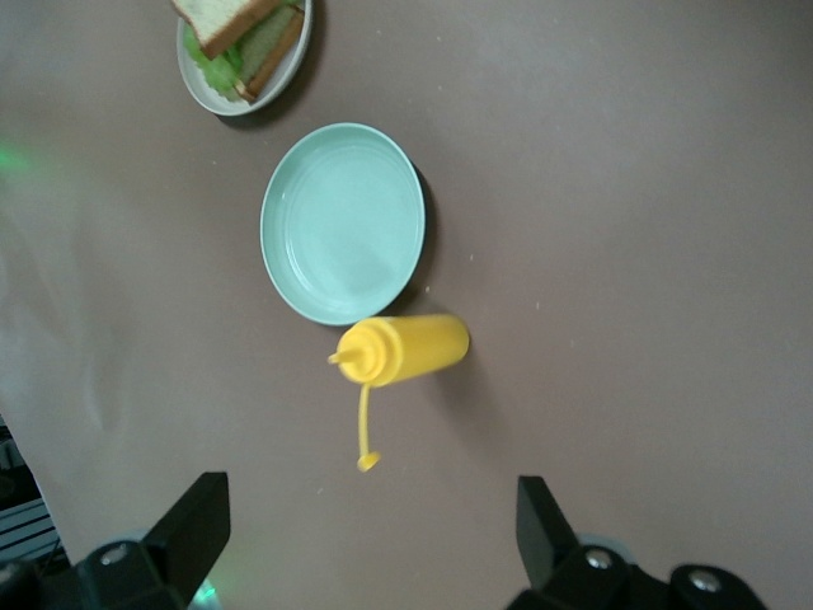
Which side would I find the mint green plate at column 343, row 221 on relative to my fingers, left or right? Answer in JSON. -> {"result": "left"}
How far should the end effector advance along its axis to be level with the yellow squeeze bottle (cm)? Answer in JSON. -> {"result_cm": 16.5}
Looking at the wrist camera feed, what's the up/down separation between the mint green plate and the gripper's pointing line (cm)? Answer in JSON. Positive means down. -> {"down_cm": -10.7}
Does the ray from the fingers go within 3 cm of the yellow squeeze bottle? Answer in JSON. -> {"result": true}
